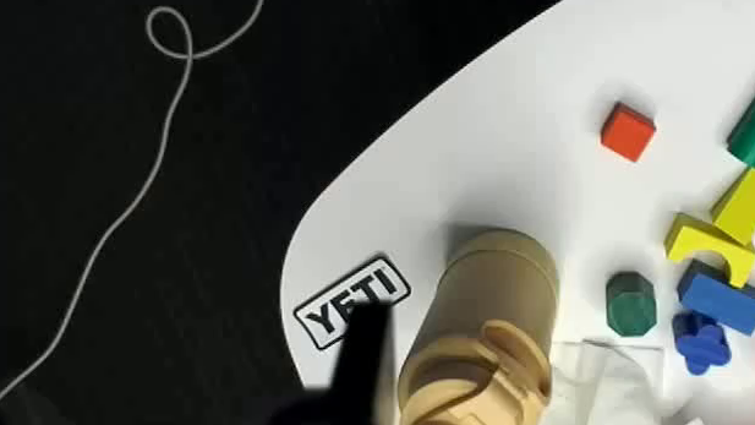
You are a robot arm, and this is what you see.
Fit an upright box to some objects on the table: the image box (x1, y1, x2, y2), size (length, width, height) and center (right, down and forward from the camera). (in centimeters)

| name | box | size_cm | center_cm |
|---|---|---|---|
| green block | [606, 272, 657, 337] | [3.6, 3.2, 4.9] | [19.2, 6.5, 66.5] |

